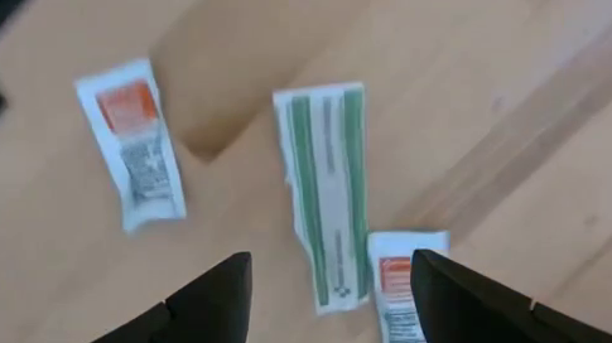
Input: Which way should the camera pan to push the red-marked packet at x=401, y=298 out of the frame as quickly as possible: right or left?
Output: left
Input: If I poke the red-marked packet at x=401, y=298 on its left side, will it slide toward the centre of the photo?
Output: no
